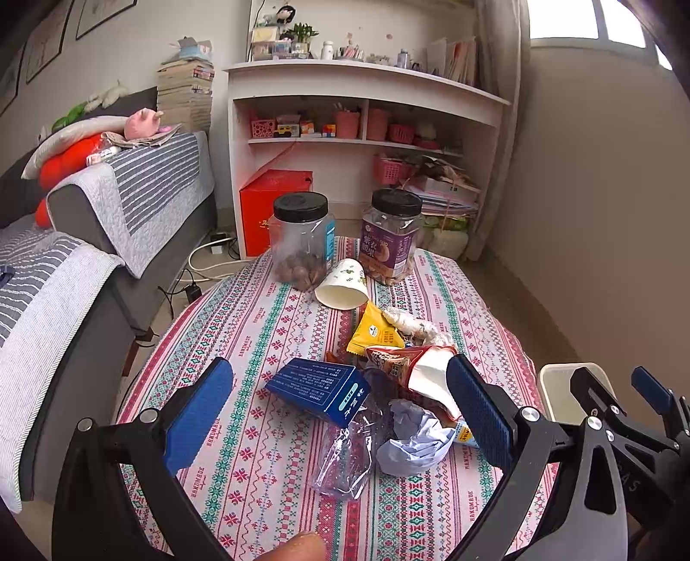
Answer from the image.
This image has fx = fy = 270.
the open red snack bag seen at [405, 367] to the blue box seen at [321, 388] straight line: 8 centimetres.
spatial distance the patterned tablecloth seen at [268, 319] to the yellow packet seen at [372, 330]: 17 centimetres.
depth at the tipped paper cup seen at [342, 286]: 43 centimetres.
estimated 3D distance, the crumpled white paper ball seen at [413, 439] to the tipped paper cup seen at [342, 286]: 27 centimetres.
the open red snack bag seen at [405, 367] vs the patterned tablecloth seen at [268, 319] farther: The patterned tablecloth.
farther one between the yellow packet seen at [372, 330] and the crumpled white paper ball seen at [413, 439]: The yellow packet.
